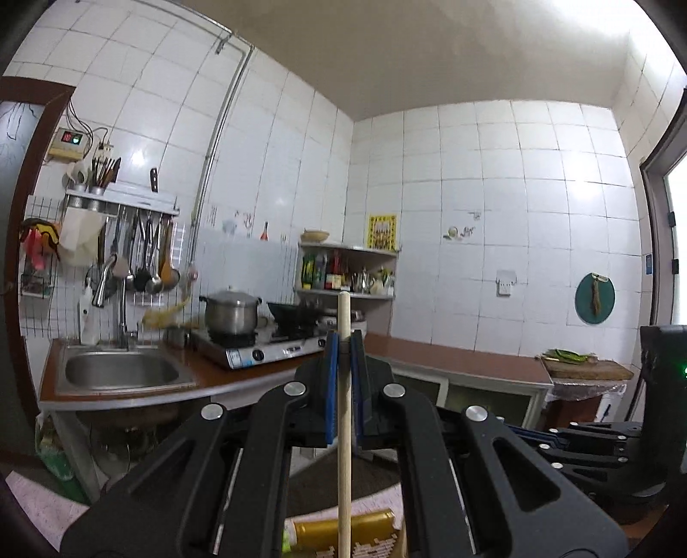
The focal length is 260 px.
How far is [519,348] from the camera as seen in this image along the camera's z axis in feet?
4.718

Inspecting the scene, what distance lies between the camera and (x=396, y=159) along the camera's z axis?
6.804ft

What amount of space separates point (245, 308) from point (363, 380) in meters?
1.071

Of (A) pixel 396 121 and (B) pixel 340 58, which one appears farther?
(A) pixel 396 121

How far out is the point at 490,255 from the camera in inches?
63.74

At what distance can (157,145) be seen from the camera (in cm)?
96.0

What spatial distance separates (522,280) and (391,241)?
3.404 ft

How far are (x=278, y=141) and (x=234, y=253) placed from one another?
0.828 metres

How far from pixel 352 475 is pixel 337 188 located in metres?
2.170

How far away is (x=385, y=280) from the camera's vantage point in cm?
193.0

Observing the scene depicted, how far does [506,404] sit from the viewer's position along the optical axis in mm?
1025

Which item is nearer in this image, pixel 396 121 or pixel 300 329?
pixel 300 329

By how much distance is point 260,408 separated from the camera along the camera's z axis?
68mm

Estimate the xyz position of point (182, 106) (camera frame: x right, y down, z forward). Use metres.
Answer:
(-0.860, -0.896, 1.013)

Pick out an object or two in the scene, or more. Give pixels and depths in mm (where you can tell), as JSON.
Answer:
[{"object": "yellow slotted utensil holder", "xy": [372, 529]}, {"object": "long wooden chopstick", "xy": [344, 429], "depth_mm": 108}]

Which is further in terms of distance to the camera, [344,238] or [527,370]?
[344,238]

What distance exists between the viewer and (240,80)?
1245 mm

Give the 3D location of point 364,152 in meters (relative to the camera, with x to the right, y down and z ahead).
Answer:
(0.198, -1.114, 2.261)
